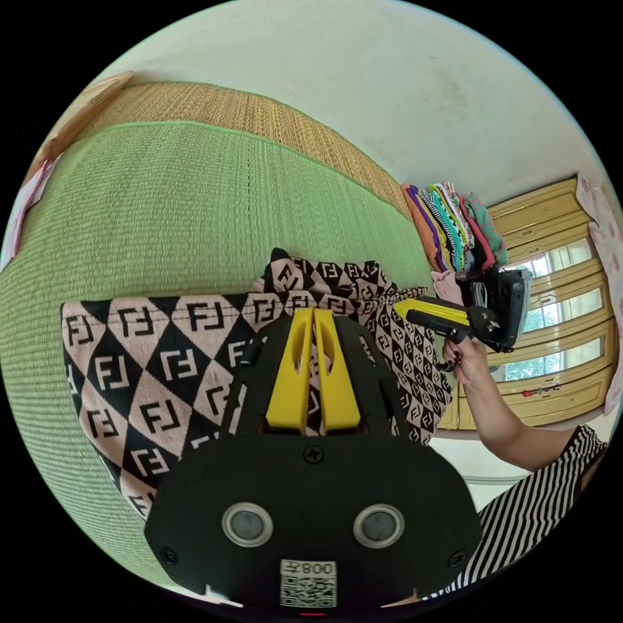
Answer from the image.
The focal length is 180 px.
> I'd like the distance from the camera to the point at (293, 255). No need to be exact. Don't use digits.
twenty-one centimetres
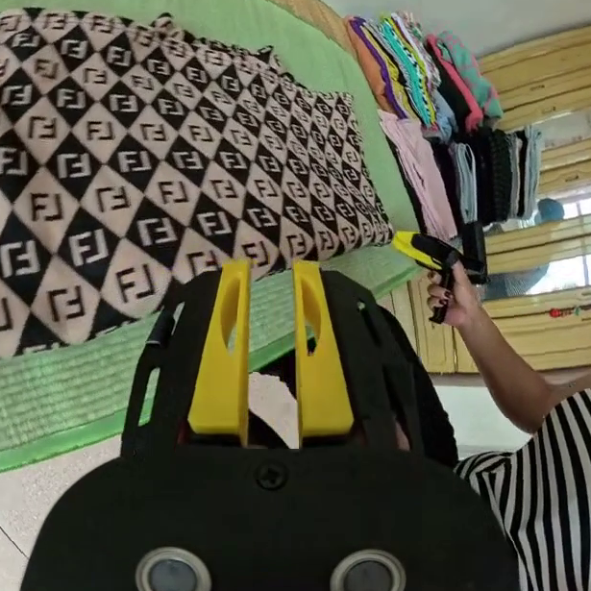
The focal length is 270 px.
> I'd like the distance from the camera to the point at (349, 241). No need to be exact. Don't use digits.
thirty centimetres
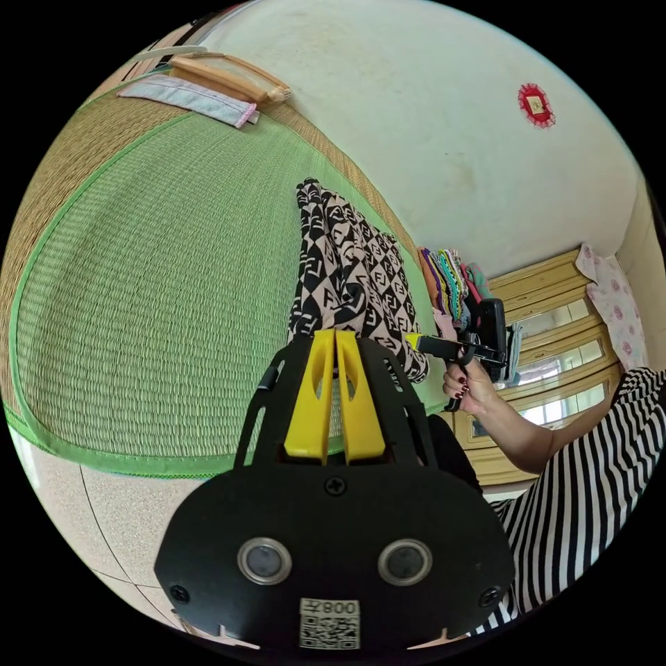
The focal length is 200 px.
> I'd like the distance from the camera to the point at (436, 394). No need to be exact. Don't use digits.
fifty-three centimetres
